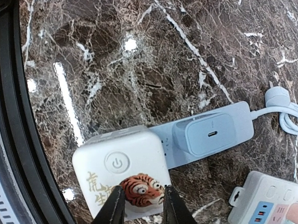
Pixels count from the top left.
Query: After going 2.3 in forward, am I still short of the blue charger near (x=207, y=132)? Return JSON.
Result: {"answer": false}
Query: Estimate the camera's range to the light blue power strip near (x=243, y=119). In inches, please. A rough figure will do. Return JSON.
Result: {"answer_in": 7}
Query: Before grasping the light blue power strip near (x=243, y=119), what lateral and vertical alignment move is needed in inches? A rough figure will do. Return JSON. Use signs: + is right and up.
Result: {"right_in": 4, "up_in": 0}
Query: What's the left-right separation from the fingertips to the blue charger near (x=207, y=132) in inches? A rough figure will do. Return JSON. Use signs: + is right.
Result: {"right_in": 2}
